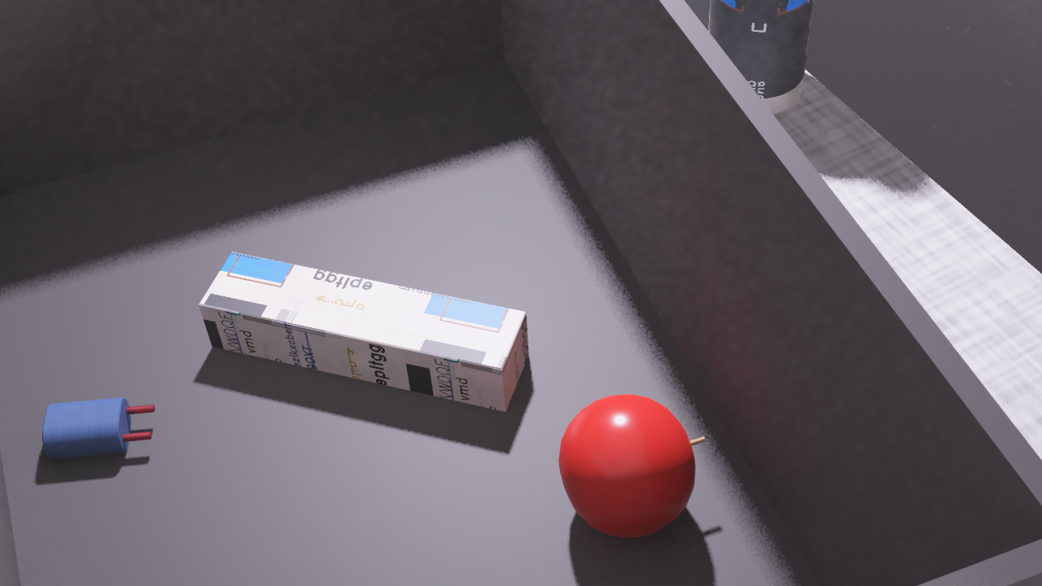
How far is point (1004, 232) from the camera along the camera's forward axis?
1.061 metres

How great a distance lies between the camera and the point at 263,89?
0.954 m

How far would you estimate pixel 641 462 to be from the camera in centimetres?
68.9

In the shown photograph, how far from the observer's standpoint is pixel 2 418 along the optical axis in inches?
31.93

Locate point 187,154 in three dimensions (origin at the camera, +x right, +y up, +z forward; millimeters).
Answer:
(-224, 93, 958)

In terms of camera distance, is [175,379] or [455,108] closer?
[175,379]

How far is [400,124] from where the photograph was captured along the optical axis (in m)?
0.968

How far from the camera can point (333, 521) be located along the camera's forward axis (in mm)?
753

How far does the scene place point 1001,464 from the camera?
0.502 meters

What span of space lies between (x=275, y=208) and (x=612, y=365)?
25.3 centimetres

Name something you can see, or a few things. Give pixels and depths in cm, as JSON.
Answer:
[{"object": "plug", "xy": [90, 427], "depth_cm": 77.6}]

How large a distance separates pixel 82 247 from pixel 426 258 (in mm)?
220

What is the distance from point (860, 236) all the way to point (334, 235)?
1.351 ft

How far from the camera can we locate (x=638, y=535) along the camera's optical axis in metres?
0.716

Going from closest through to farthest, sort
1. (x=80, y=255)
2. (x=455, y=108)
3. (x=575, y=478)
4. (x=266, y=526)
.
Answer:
(x=575, y=478)
(x=266, y=526)
(x=80, y=255)
(x=455, y=108)

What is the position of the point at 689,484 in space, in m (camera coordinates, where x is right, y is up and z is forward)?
(0.083, -0.095, 0.706)

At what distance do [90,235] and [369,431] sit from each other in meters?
0.250
